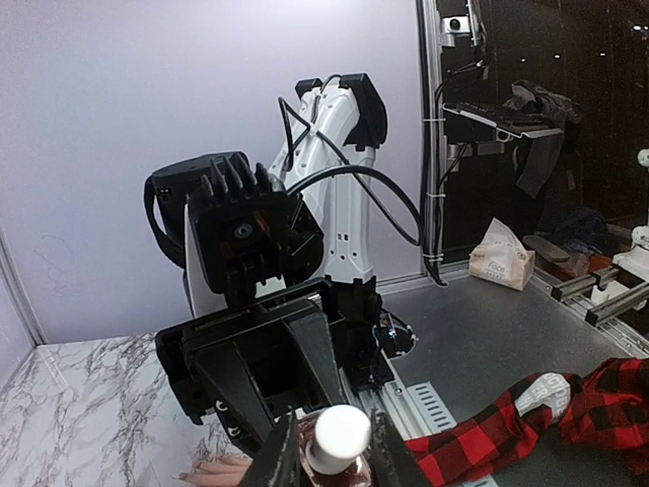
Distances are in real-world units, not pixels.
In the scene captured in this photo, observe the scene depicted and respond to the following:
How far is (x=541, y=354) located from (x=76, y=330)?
1000 mm

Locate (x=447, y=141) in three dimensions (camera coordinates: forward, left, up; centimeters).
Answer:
(67.3, -24.7, 23.0)

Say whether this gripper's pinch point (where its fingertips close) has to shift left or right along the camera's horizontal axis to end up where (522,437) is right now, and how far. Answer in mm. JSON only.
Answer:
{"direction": "right", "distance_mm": 225}

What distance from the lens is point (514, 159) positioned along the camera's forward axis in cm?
124.5

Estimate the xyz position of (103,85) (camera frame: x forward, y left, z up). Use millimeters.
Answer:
(510, 439, 318)

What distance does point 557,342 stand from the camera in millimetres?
511

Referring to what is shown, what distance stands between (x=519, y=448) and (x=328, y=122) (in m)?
0.44

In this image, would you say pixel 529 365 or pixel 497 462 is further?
pixel 529 365

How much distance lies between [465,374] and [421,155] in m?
0.45

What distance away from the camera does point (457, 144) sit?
681 millimetres

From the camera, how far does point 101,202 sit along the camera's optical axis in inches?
23.22

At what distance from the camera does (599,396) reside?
12.29 inches

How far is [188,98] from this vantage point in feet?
1.85

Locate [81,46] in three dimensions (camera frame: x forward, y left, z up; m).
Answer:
(0.465, 0.489, 0.400)

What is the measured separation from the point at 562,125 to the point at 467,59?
2.915 ft

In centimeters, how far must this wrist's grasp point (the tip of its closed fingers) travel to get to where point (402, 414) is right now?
39.4

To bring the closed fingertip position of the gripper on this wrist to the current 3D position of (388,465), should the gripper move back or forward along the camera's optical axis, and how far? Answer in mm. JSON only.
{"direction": "back", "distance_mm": 29}

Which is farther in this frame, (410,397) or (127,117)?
(127,117)

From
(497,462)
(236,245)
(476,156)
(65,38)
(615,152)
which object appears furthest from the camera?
(615,152)

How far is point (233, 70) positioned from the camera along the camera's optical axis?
562 mm

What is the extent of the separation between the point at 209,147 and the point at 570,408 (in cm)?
70.9

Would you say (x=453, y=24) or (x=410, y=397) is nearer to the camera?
(x=410, y=397)

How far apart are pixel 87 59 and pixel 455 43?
74.4cm

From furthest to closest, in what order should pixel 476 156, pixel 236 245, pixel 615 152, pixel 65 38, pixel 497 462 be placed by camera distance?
pixel 615 152 > pixel 476 156 > pixel 65 38 > pixel 497 462 > pixel 236 245

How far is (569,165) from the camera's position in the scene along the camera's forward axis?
4.195 ft

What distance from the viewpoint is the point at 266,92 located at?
1.941 ft

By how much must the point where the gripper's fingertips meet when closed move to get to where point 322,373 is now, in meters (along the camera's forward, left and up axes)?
(0.046, 0.004, 0.001)
